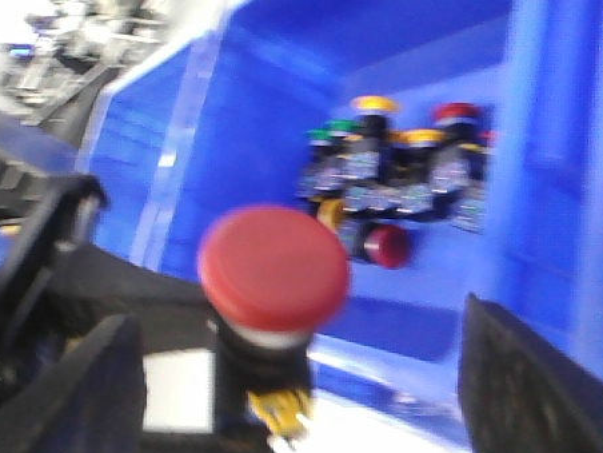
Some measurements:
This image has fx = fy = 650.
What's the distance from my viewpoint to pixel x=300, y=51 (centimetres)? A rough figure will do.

71 centimetres

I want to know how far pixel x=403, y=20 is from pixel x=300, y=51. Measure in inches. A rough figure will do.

6 inches

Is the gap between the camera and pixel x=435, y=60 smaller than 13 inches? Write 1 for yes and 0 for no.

0

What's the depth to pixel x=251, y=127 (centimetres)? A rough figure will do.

70 centimetres

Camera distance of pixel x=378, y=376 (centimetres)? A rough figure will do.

31 centimetres

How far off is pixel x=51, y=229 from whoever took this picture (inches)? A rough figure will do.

9 inches

